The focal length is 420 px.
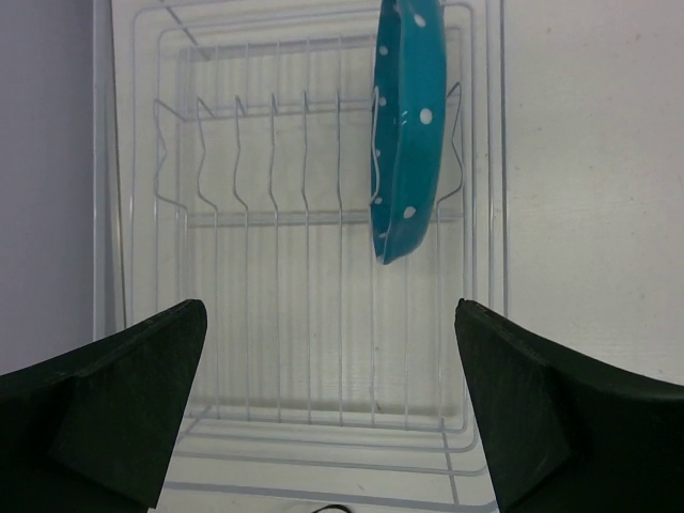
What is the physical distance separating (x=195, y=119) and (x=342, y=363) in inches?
11.24

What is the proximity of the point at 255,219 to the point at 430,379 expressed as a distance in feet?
0.74

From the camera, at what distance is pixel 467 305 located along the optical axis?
140mm

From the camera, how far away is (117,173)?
0.43m

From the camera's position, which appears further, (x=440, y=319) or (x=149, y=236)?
(x=149, y=236)

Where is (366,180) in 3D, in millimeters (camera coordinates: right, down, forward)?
(20, -78, 396)

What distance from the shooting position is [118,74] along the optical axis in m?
0.43

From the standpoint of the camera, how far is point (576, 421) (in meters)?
0.07

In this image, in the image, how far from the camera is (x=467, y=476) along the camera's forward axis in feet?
1.25

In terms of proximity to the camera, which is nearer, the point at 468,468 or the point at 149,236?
the point at 468,468

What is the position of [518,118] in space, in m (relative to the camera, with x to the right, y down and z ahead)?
(0.157, -0.131, 0.376)

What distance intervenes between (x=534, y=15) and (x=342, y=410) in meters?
0.40

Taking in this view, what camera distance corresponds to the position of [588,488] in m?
0.07

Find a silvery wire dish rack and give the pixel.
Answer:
[273,395]

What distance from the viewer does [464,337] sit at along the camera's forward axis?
14.0 cm

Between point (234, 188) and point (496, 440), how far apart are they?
1.173ft

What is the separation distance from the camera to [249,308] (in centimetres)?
41.2
